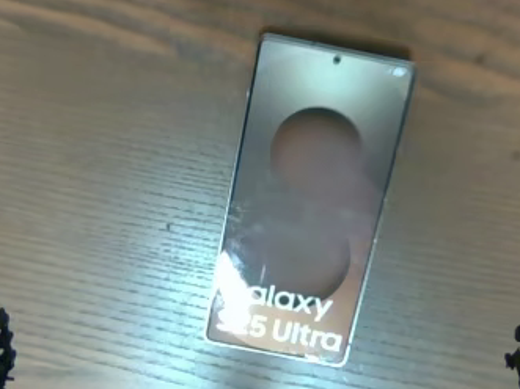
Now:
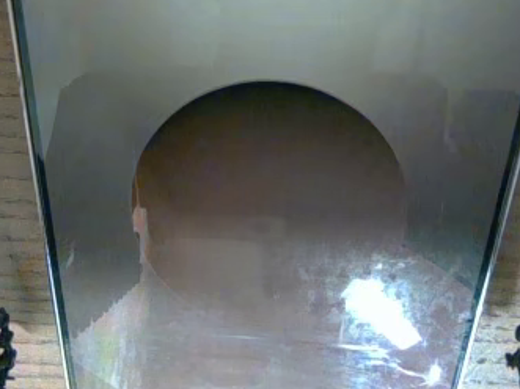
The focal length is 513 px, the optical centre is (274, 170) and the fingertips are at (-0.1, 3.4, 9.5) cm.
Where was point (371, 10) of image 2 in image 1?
[357, 93]
